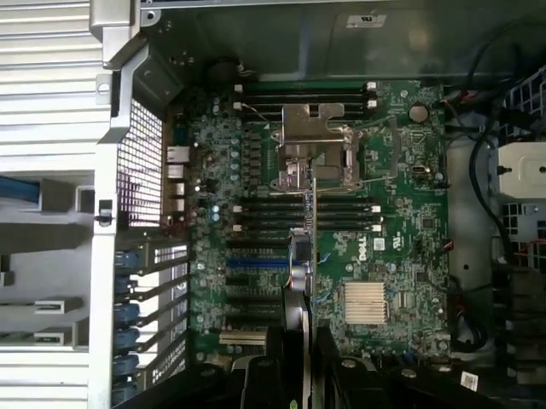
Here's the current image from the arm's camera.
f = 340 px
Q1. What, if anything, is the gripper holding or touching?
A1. Possibly a thin, upright piece; it's hard to tell.

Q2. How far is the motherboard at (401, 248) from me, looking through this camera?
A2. ~14.5 inches

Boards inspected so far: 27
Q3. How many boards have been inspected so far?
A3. So far, 27 boards have been inspected.

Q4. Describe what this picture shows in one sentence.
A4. A gripper reaches over the inside of an open computer case, where a green Dell circuit board with memory slots, a metal CPU socket and a pale heatsink can be seen.

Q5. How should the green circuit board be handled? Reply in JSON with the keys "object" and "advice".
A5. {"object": "green circuit board", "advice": "Turn off the power and discharge static first, hold the board only by its edges, and avoid pressing on the components or the CPU socket."}

